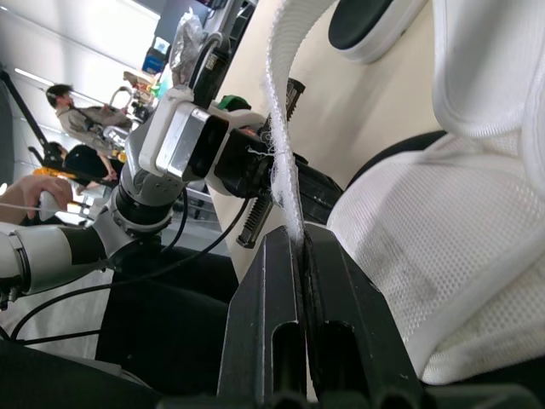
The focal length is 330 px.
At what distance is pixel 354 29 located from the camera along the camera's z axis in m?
0.26

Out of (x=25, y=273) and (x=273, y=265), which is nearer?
(x=273, y=265)

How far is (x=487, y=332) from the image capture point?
0.10 m

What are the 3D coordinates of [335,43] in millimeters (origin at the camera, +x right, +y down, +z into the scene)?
(54, -139, 281)

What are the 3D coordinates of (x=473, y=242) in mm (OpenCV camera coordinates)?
(70, 13, 113)

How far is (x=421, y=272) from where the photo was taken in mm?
121

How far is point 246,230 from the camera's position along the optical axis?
24.4 cm

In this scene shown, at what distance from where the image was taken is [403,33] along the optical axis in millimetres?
252

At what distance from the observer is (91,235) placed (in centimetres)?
35.8

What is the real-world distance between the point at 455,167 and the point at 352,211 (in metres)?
0.05

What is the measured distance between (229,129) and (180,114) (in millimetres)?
33

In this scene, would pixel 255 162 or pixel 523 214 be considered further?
pixel 255 162

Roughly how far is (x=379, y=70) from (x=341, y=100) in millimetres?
46

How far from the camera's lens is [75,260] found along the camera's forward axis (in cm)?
34.0

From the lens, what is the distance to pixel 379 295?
0.07m

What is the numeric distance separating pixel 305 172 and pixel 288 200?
12.9cm

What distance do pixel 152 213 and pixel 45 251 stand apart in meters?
0.11

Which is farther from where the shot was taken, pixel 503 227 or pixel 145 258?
pixel 145 258

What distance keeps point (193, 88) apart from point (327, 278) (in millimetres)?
186

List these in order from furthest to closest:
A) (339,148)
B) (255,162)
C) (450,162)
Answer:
(339,148), (255,162), (450,162)

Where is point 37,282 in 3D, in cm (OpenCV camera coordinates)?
(-22.5, 7.4, 31.4)

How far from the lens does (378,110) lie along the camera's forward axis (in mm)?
264

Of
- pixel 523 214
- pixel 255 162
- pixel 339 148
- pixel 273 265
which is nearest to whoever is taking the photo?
pixel 273 265
